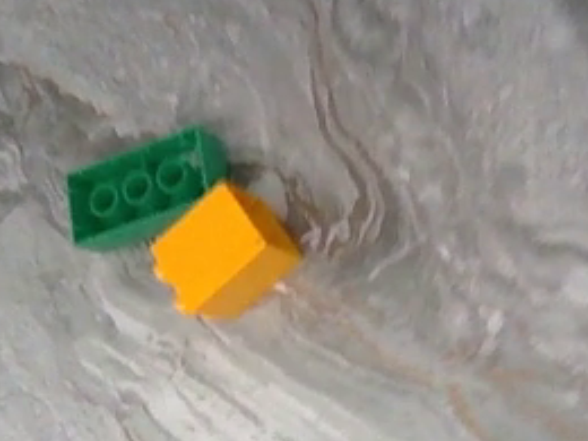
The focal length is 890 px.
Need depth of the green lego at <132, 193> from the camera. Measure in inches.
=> Looks like 13.9 inches.
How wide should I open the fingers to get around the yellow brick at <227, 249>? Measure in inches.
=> 1.9 inches
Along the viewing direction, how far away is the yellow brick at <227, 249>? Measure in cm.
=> It's roughly 31.7 centimetres from the lens.
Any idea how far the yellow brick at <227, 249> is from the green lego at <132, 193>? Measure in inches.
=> ~2.4 inches
